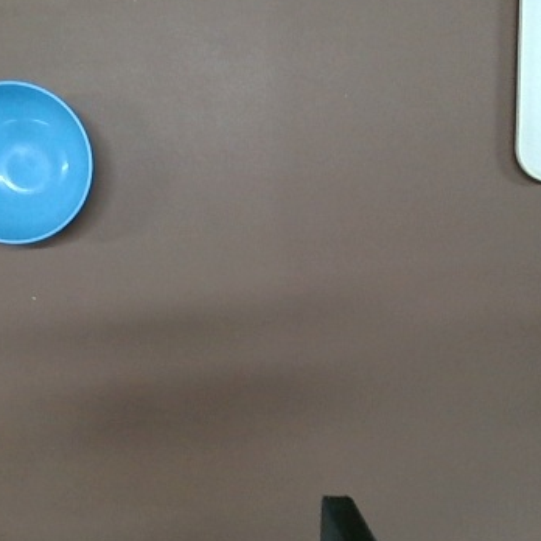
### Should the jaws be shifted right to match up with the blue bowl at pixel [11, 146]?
no

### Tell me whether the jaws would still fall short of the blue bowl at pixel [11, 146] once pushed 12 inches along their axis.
yes

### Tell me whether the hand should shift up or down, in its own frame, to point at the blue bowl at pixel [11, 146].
up

